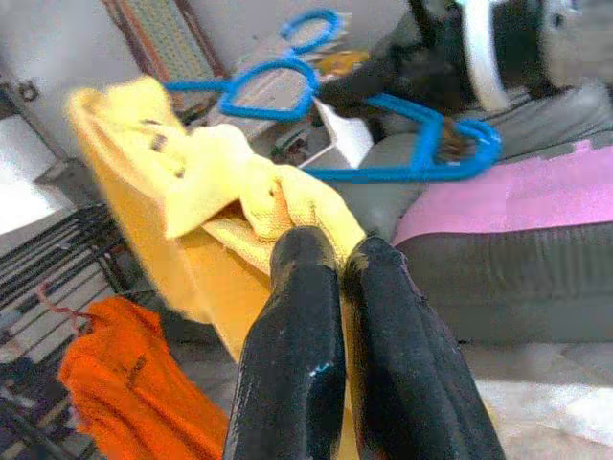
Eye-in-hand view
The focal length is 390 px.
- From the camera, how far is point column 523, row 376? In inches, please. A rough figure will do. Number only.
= 37
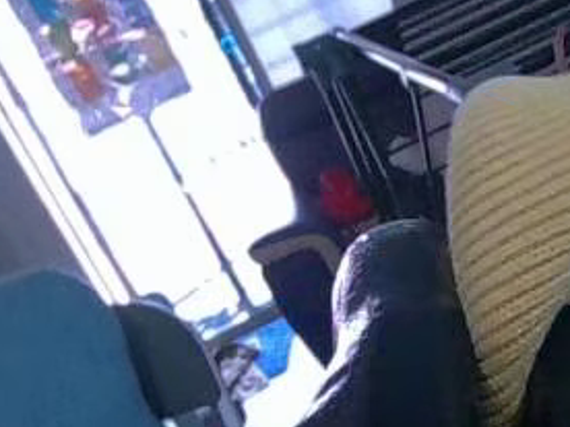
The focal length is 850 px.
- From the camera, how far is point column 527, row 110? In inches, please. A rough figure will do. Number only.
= 3
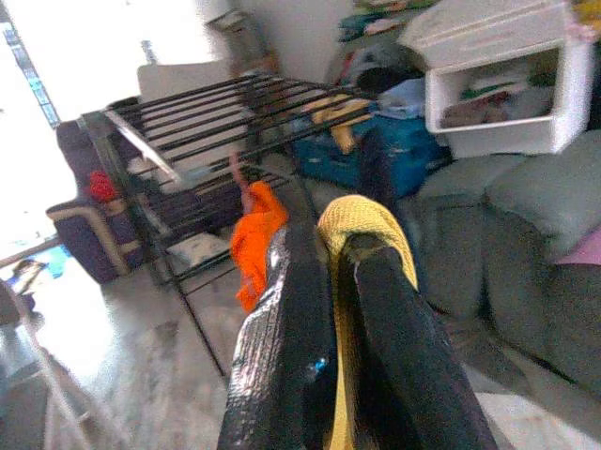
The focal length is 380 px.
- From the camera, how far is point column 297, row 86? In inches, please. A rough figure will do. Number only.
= 44
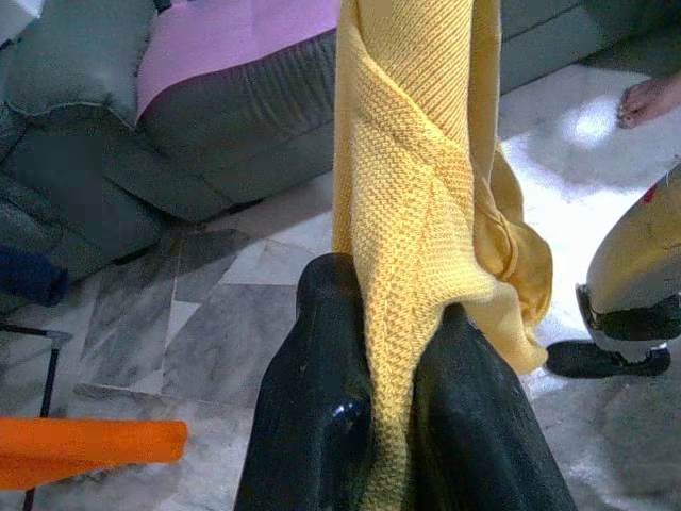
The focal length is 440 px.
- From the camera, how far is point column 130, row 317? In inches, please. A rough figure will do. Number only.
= 44
